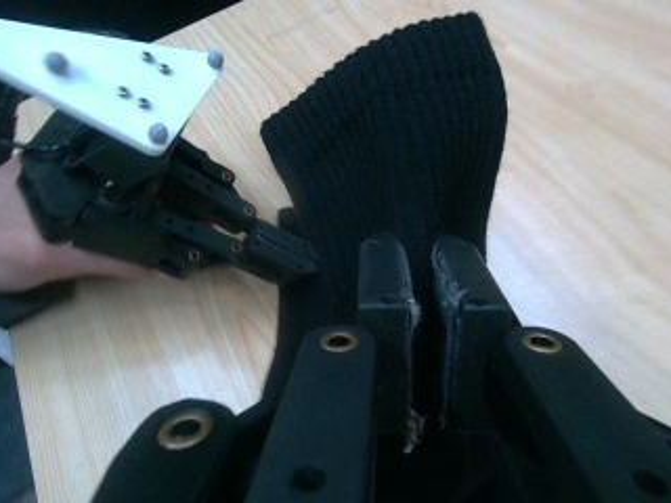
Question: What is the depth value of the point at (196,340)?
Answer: Approximately 26.1 cm.

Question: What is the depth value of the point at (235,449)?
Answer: Approximately 5.9 cm.

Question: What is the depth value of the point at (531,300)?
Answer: Approximately 23.5 cm.

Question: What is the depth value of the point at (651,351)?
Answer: Approximately 20.9 cm.

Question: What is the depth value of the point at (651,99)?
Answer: Approximately 29.3 cm.

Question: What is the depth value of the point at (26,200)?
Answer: Approximately 20.6 cm.

